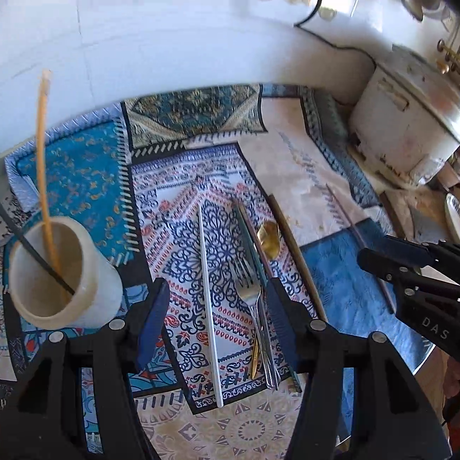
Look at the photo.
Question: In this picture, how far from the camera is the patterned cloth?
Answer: Depth: 272 mm.

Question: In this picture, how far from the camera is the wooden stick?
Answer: Depth: 118 mm.

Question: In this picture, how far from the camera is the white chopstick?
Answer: Depth: 215 mm.

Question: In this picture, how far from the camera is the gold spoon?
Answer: Depth: 252 mm.

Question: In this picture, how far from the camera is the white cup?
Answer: Depth: 153 mm.

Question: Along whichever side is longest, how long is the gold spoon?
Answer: It's 45 mm long.

